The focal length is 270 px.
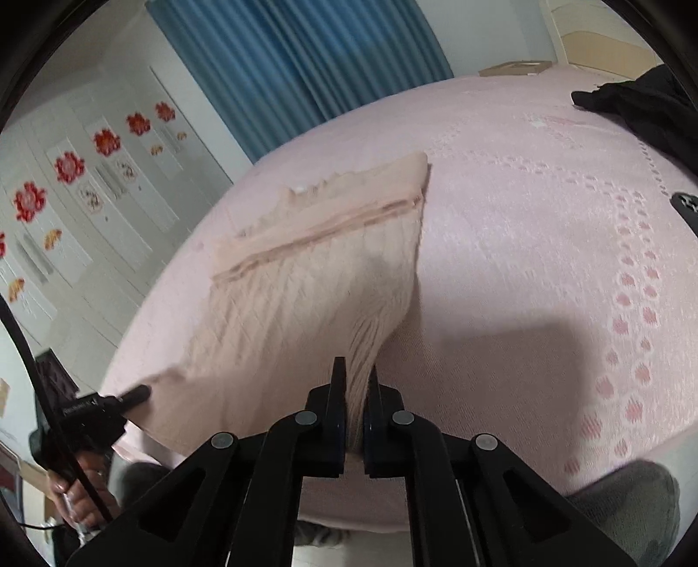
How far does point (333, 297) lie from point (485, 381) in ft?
0.523

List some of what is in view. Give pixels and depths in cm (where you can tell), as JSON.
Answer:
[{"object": "curtain", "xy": [296, 65]}, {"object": "beige garment", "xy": [305, 297], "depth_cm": 28.0}, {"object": "black cloth", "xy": [645, 114]}]

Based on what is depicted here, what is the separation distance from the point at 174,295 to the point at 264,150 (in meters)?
2.027

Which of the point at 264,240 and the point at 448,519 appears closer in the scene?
the point at 448,519

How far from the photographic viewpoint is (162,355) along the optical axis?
1.276 feet

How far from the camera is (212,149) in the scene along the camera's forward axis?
2.103 m

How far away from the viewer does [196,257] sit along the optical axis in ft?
2.208

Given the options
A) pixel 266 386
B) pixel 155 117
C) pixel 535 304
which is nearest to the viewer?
pixel 535 304

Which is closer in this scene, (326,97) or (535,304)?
(535,304)

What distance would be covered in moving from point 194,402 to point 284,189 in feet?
1.457

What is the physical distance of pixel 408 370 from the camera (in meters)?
0.182

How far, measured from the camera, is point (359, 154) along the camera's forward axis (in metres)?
0.579

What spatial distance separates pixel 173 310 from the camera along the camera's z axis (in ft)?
1.621

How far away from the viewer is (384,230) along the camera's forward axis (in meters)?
0.301

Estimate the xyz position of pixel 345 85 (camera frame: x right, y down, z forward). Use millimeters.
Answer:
(-62, -1616, 1590)

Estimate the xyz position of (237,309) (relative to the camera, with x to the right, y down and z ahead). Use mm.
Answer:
(-149, 16, 326)

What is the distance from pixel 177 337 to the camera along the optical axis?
39.7cm

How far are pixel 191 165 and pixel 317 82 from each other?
130.6cm
